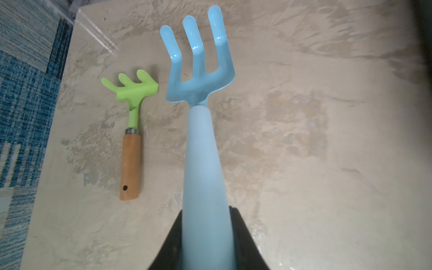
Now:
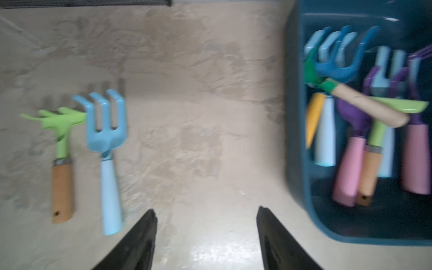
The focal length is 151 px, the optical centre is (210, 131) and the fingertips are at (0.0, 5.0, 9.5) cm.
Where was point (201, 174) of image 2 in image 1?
[299, 153]
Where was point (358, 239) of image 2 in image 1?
out of view
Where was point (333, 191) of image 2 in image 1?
out of view
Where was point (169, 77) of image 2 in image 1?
[248, 40]
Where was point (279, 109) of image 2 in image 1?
[413, 64]
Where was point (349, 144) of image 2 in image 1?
out of view
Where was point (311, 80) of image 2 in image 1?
out of view
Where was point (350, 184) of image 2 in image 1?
out of view
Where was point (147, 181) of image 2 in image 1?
[225, 160]
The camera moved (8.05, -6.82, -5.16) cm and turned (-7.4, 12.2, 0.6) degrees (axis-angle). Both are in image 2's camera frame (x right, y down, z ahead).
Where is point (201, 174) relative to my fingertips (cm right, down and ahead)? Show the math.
Match in image 1: (299, 153)
Lens distortion: small
With the camera's turn undone = (299, 153) rotated by (7.4, -12.2, -0.6) degrees = (259, 131)
Shift in x = 259 - 201 = 58 px
Pixels from centre = 259 - 210 = 49 px
Depth = (focal length * move right - pixels from centre * move ahead) / shift = (151 * 8.05 - 49 * (-5.16)) / 58 = (1215.55 - (-252.84)) / 58 = 1468.39 / 58 = 25.3 cm
Right of the camera: about -1.4 cm
Down from the camera: about 6.8 cm
From the fingertips = (right, down, depth) - fingertips = (-1.4, 6.8, 25.3) - (0.0, 5.0, 9.5) = (-1.4, 1.8, 15.8) cm
Between the fingers? no
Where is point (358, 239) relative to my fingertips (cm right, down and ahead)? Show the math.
Match in image 1: out of view, so can't triangulate
Depth: about 17.8 cm
Right of the camera: about 17.5 cm
Down from the camera: about 12.0 cm
From the fingertips = (right, down, depth) - fingertips = (17.5, 12.0, 17.8) - (0.0, 5.0, 9.5) = (17.5, 7.0, 8.3) cm
Between the fingers? no
